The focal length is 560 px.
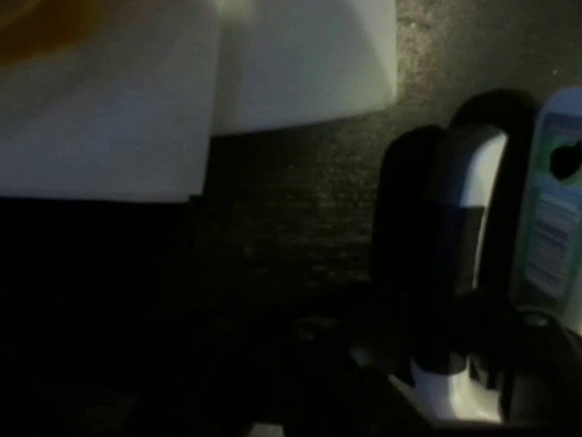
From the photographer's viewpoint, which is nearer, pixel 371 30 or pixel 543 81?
pixel 371 30

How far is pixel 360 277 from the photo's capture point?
0.15 meters

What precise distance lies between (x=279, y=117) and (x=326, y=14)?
1.03 inches

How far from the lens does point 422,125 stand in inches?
5.96

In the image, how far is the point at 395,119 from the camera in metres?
0.15

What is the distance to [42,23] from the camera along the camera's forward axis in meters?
0.10

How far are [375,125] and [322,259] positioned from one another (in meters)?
0.04

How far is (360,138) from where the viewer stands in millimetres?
144

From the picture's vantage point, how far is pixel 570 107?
0.15m

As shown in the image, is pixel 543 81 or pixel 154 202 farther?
pixel 543 81

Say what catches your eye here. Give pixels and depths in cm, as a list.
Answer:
- brush (576, 199): 14.5 cm

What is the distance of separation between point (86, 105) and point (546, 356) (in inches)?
3.99

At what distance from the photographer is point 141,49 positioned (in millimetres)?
113

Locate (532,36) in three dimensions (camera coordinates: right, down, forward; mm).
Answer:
(71, -53, 160)

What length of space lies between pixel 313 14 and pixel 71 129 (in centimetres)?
5.8

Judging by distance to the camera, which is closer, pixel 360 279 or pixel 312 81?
pixel 312 81

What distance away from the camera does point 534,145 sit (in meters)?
0.16

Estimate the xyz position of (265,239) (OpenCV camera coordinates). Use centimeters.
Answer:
(-0.6, 0.5, 14.0)
